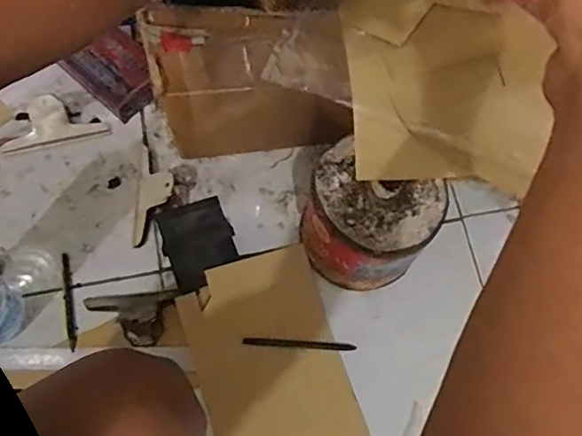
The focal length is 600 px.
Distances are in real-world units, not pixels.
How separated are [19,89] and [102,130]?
5.22 inches

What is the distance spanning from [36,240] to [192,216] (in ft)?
0.670

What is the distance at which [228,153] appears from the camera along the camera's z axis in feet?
2.641

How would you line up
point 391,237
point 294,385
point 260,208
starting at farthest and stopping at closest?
point 260,208, point 294,385, point 391,237

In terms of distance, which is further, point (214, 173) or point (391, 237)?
point (214, 173)

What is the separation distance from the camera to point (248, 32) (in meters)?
0.565

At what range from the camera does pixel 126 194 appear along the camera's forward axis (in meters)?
0.799

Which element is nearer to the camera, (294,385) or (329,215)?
(329,215)

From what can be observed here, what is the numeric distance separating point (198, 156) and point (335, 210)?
0.252 metres

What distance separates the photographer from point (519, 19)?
524 mm

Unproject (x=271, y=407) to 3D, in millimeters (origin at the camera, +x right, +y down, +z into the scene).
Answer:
(-23, 224, 706)

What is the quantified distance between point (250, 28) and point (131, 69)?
0.325m

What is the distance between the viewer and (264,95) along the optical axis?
0.699 meters

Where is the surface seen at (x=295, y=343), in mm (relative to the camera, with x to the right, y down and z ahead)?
(6, 151, 718)

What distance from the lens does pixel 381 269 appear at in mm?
668

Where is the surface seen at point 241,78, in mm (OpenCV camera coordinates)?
(-55, -156, 667)

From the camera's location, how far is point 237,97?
2.282 ft

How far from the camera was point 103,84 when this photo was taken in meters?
0.821

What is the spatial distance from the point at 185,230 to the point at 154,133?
156mm

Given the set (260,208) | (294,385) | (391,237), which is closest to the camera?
(391,237)

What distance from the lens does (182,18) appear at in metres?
0.556

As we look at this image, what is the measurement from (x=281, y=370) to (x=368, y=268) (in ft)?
0.548

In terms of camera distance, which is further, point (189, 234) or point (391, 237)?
point (189, 234)
